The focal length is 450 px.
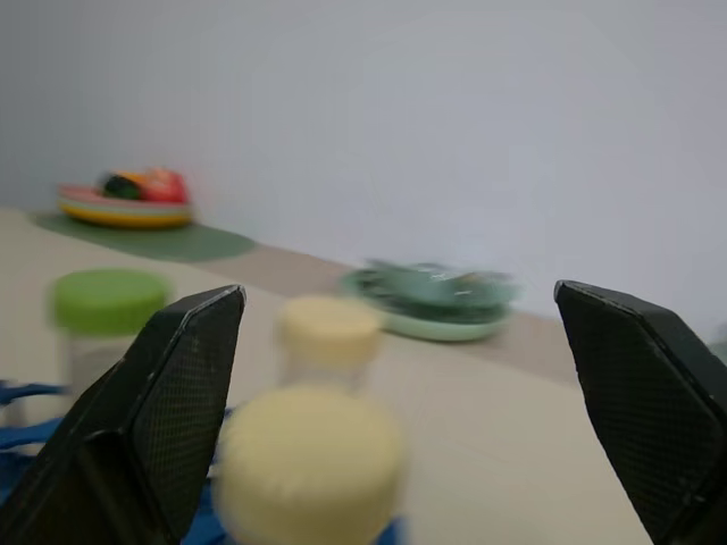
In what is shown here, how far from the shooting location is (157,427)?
62 millimetres

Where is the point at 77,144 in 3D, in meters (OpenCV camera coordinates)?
(-0.550, -0.247, 0.869)

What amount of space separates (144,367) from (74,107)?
0.998 m

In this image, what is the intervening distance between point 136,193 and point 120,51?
279mm

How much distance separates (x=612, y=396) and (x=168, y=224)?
77.1 centimetres

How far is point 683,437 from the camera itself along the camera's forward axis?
0.203 ft

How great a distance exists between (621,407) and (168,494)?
0.073 m

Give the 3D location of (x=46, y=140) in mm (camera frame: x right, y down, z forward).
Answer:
(-631, -264, 895)

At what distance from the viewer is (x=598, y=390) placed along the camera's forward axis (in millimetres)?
83

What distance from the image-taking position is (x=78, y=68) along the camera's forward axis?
2.723 feet

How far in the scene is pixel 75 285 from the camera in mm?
143

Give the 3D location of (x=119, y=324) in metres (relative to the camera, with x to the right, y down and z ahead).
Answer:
(-0.075, 0.017, 0.141)

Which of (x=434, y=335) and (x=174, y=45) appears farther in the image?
(x=174, y=45)

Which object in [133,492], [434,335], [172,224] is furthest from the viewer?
[172,224]

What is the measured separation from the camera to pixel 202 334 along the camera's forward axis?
77 millimetres

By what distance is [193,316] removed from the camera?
0.074m

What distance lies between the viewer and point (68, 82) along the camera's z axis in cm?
84.3

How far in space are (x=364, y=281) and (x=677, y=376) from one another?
0.478 meters

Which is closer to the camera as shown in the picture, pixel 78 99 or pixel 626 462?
pixel 626 462

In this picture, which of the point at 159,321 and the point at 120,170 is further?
the point at 120,170

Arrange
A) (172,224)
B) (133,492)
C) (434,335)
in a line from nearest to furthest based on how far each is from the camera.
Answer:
(133,492), (434,335), (172,224)

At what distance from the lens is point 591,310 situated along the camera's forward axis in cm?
8.5
